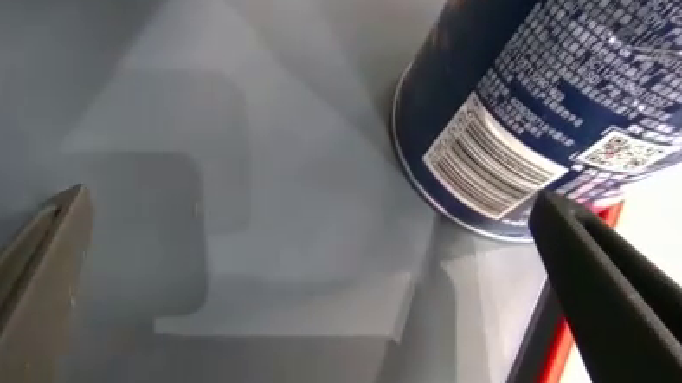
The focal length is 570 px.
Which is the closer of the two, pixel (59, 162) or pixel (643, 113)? pixel (643, 113)
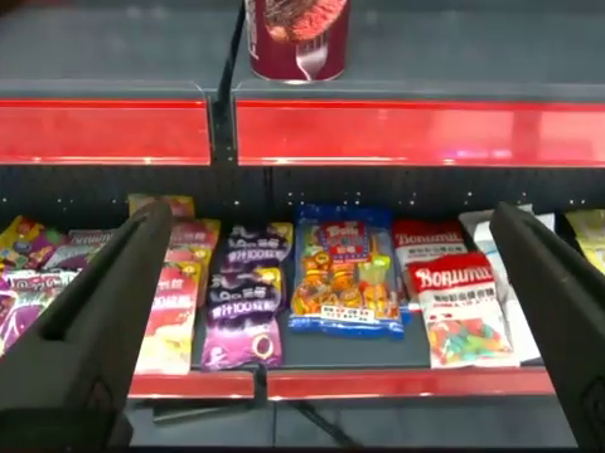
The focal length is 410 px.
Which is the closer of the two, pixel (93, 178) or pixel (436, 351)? pixel (436, 351)
